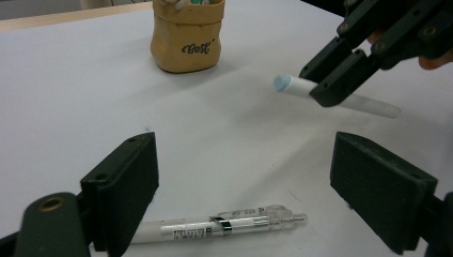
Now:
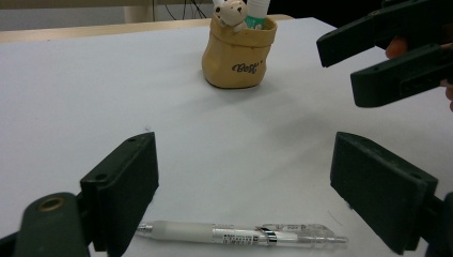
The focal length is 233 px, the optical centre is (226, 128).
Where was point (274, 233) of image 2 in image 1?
[228, 222]
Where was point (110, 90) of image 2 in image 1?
[47, 87]
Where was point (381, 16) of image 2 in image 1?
moved
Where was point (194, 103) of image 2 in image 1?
[145, 92]
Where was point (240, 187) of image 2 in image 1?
[195, 177]
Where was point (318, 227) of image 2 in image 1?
[276, 208]
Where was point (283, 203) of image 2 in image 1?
[241, 188]
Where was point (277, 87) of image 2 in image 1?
[235, 66]
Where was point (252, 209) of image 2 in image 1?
[207, 198]
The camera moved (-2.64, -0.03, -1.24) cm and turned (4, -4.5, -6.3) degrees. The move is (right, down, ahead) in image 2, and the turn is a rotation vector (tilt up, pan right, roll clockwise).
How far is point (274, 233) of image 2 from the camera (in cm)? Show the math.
In image 1: (228, 222)
Lens distortion: small
Corrected for the turn = (228, 222) rotated by (-4, 4.5, 6.3) degrees = (235, 242)
Disparity in x = 235 - 274 = -39 px
Pixels from centre = 235 - 226 = 9 px
Depth = (focal length * move right - pixels from centre * move ahead) / disparity = (233 * (-2.64) - 9 * (-1.24)) / (-39) = (-615.12 - (-11.16)) / (-39) = -603.96 / (-39) = 15.5 cm
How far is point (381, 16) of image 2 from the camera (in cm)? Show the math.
In image 1: it moved, so can't triangulate
Estimated depth ≈ 16.6 cm
